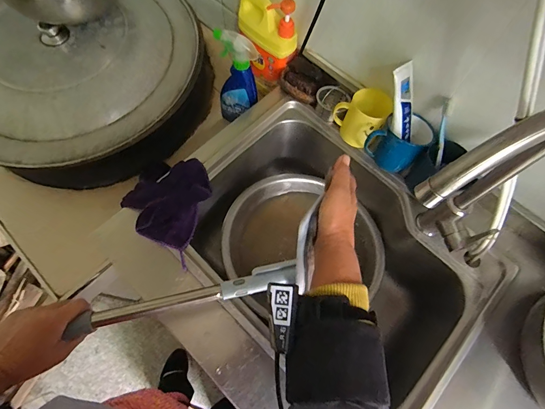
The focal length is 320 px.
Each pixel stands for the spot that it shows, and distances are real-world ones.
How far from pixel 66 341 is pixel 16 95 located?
53.1 cm

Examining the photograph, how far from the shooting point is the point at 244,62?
0.631m

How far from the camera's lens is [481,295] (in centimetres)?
57.2

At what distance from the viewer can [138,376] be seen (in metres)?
1.181

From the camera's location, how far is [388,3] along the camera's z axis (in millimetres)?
514

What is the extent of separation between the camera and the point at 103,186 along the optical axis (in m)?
0.740

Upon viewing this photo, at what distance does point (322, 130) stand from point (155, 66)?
1.311ft

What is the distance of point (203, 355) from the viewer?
526mm

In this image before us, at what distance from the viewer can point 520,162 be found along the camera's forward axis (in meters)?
0.390

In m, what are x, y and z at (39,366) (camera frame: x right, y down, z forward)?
(-0.298, 0.207, 0.402)

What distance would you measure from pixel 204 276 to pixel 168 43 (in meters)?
0.551

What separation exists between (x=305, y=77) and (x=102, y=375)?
124.9 cm

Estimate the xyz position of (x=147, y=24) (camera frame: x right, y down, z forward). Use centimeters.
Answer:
(-29.3, -42.2, 73.9)

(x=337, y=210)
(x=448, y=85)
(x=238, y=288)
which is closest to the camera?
(x=337, y=210)

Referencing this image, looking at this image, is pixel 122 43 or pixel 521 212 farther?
pixel 122 43

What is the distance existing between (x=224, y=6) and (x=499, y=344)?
0.959 m

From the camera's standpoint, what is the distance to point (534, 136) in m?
0.259

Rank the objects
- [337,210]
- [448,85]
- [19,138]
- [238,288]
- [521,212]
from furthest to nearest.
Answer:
[19,138], [521,212], [448,85], [238,288], [337,210]

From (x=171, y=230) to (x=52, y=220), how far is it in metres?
0.340

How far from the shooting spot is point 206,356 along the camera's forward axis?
0.525 metres

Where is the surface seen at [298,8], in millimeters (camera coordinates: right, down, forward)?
(53, -402, 645)

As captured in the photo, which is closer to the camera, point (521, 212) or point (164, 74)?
point (521, 212)

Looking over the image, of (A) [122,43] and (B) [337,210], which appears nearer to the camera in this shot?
(B) [337,210]
